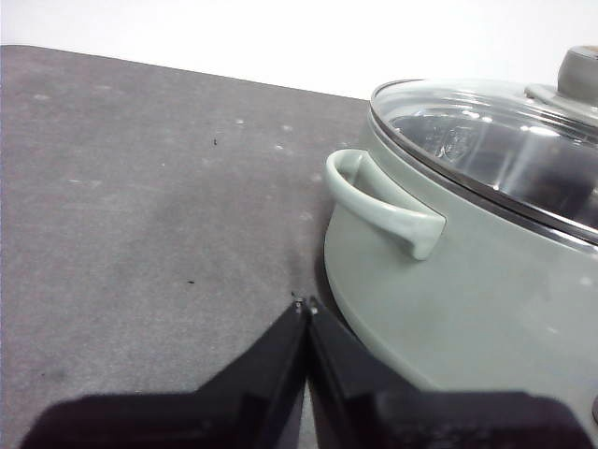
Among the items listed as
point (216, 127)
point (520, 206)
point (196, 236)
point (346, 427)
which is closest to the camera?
point (346, 427)

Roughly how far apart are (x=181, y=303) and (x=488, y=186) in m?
0.206

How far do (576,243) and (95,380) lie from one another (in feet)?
0.800

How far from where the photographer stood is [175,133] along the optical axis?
0.508 meters

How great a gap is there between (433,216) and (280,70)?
0.624 m

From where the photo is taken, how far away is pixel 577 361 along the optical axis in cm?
18.6

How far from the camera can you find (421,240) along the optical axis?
202 mm

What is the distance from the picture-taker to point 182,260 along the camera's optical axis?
0.325 m

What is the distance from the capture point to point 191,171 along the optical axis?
43.8 cm

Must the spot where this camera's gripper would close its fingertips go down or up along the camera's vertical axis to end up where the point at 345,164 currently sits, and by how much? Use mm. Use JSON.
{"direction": "up", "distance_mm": 62}

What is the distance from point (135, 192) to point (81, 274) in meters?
0.114

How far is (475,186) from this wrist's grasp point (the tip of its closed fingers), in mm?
103

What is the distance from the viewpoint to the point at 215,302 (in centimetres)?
29.5

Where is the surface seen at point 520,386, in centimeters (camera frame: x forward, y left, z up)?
(20.1, -10.1, -7.6)

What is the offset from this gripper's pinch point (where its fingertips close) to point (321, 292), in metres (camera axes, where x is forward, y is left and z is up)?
(0.190, -0.012, -0.025)

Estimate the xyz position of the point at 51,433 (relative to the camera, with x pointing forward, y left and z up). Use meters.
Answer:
(0.052, 0.031, -0.026)

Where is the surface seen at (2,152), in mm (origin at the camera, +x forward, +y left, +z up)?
(401, 287, 69)

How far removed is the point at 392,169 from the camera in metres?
0.225

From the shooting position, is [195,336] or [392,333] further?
[195,336]

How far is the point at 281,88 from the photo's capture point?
2.435 ft

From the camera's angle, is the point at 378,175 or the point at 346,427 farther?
the point at 378,175

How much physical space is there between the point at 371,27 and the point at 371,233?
0.597 meters

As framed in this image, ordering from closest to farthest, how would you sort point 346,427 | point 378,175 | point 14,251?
point 346,427, point 378,175, point 14,251

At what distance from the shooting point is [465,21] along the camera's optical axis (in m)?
0.738

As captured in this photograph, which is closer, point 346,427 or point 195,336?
point 346,427

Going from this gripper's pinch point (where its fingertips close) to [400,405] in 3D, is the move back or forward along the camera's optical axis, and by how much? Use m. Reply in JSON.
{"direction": "back", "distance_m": 0.078}

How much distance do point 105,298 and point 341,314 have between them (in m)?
0.161
